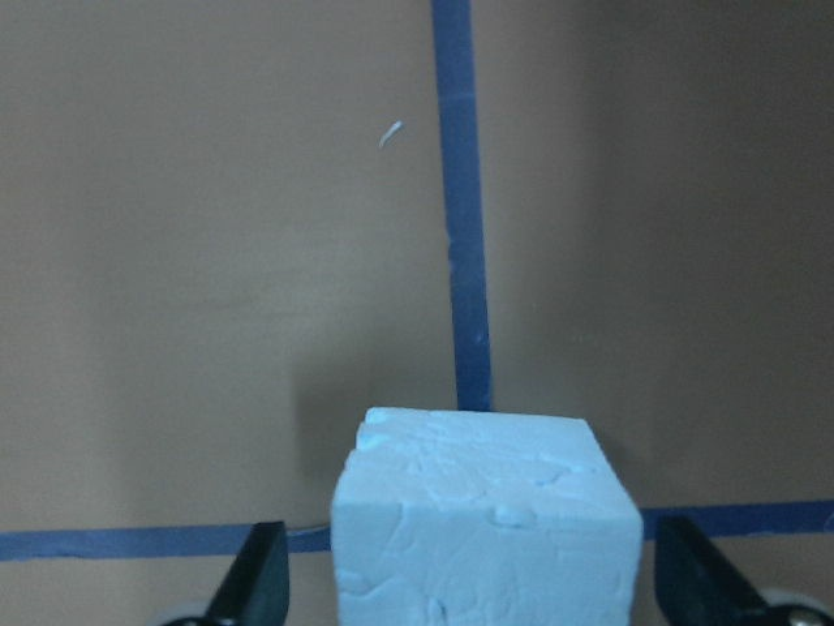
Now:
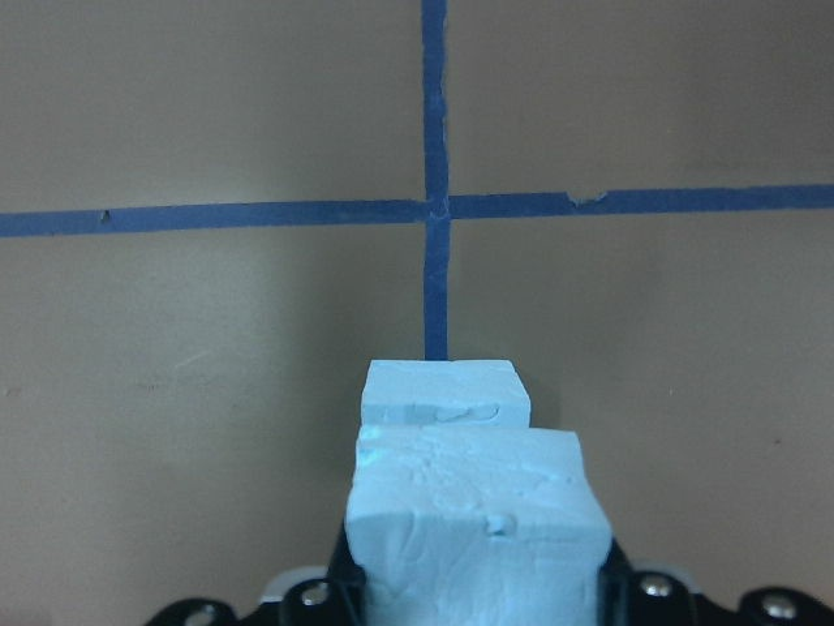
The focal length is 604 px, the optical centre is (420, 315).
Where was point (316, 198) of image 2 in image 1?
out of view
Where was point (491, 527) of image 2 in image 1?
moved
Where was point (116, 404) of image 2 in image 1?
out of view
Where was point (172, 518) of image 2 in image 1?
out of view
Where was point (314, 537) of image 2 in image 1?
out of view
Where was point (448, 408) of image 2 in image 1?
out of view
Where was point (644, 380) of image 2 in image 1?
out of view
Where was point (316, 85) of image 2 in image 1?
out of view
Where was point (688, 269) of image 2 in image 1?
out of view
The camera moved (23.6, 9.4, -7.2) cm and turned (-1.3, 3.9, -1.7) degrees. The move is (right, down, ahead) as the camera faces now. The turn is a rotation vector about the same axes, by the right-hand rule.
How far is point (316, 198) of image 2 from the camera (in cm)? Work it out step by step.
Same point in image 1: out of view, so can't triangulate
Estimated depth ≈ 25.0 cm
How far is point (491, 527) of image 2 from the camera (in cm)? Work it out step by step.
Same point in image 1: it moved, so can't triangulate
Estimated depth ≈ 13.4 cm
